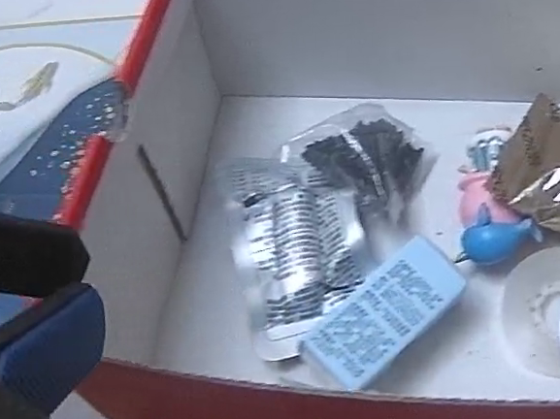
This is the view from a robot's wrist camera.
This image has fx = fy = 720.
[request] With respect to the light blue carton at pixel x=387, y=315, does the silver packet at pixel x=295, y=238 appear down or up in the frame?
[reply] up
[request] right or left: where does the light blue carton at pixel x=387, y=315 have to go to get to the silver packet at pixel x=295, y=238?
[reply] left
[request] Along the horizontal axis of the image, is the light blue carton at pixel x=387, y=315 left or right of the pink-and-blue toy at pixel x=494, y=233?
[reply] left
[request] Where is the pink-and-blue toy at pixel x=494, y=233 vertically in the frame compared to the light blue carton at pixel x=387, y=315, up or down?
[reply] up
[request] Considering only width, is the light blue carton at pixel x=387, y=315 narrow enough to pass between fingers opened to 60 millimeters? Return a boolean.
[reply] True
